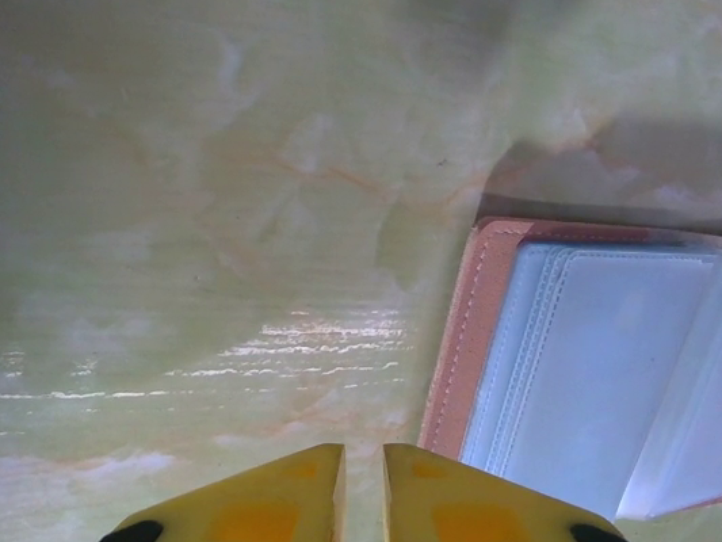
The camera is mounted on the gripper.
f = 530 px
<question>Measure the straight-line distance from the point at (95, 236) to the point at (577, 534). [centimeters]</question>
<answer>The distance of the point at (95, 236) from the point at (577, 534) is about 8.6 centimeters.</answer>
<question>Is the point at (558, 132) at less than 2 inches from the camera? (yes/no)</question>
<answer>no</answer>
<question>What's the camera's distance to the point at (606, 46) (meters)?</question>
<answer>The distance from the camera to the point at (606, 46) is 0.121 meters.</answer>
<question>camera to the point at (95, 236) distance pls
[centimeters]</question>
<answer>The camera sees the point at (95, 236) at a depth of 9.2 centimeters.</answer>
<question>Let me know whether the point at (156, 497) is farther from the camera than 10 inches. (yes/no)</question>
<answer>no</answer>
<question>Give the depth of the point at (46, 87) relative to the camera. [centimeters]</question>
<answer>The point at (46, 87) is at a depth of 8.1 centimeters.</answer>
